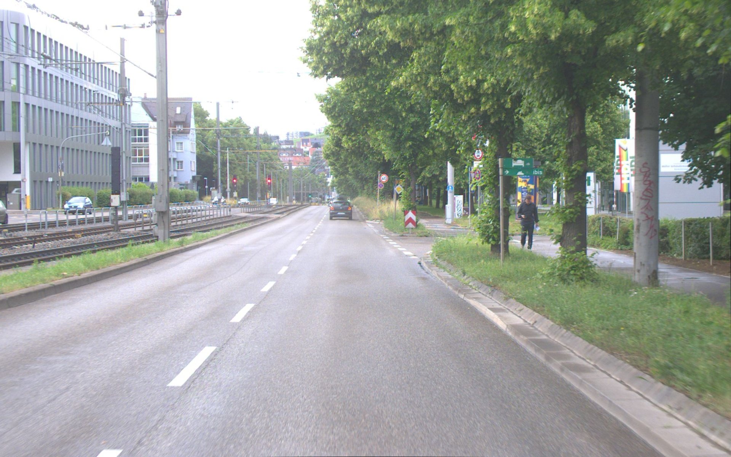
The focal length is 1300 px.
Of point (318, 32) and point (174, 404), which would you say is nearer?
point (174, 404)

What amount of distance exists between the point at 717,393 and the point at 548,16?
9144 millimetres

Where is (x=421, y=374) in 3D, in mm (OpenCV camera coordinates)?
(533, 1365, 11900)

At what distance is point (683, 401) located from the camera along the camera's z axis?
9173 millimetres

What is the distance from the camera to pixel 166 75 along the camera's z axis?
40.9m

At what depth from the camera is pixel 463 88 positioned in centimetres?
2744

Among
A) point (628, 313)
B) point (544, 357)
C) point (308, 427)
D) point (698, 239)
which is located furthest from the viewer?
point (698, 239)

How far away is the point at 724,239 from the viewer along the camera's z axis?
97.4ft

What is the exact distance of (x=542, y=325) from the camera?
15.6 meters

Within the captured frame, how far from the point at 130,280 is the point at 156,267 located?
4.59 metres

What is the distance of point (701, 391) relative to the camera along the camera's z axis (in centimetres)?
920

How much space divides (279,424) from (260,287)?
46.6ft

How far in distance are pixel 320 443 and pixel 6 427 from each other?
2.25 meters

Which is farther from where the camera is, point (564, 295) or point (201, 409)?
point (564, 295)

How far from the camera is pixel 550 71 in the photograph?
60.5 ft

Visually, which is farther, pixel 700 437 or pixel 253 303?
pixel 253 303

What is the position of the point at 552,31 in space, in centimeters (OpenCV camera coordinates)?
(256, -258, 1759)

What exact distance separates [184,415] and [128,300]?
10606 mm

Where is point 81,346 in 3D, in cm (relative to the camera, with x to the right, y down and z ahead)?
(-296, 128, 1374)

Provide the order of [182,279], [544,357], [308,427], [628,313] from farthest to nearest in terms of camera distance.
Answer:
[182,279], [628,313], [544,357], [308,427]

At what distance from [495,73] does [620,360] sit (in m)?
16.1

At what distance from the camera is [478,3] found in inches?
775

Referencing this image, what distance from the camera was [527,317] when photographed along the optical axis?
16766mm
